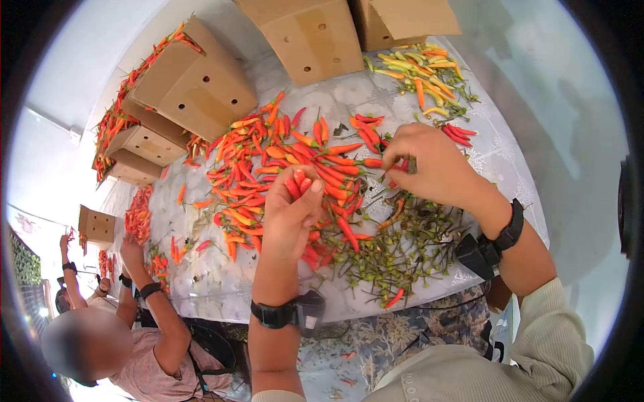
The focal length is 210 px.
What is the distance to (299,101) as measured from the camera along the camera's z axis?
0.382 meters

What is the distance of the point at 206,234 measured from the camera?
0.382m

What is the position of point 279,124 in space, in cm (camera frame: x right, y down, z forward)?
(-8.2, -16.0, 37.1)

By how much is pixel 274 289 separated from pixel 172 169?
0.507 m

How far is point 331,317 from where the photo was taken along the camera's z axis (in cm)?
27.1

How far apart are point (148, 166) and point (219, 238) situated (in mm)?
429

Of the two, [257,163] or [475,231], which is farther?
[257,163]

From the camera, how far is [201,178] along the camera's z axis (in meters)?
0.426

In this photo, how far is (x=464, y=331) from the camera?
303 millimetres

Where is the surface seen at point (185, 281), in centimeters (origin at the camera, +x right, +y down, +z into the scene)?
(-31.7, 17.1, 38.0)

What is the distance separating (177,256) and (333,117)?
0.463 metres

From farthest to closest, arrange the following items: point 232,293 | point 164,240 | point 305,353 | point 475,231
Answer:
point 305,353
point 164,240
point 232,293
point 475,231

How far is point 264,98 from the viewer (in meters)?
0.422

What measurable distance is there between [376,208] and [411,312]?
0.940 ft

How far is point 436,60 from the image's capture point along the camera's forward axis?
11.40 inches

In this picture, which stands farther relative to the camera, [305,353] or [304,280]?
[305,353]

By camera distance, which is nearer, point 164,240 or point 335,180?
point 335,180

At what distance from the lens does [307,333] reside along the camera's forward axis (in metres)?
0.934

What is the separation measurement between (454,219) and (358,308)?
0.186m

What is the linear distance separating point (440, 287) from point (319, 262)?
18.0 cm

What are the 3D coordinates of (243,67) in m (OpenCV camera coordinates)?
(-0.226, -0.408, 0.465)

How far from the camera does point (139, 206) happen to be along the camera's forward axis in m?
0.511

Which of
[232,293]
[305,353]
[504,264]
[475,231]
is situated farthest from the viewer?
[305,353]
